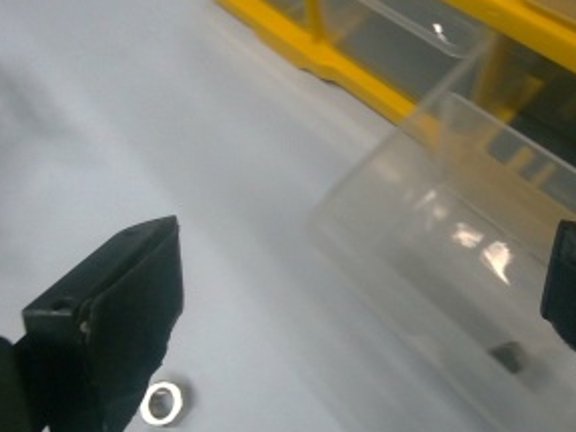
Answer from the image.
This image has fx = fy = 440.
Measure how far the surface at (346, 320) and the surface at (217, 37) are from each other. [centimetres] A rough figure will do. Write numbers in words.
twenty-four centimetres
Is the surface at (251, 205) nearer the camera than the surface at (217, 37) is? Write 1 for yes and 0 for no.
1
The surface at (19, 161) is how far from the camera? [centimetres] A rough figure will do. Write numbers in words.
thirty-three centimetres
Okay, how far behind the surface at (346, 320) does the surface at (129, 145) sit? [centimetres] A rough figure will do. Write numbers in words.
eight centimetres
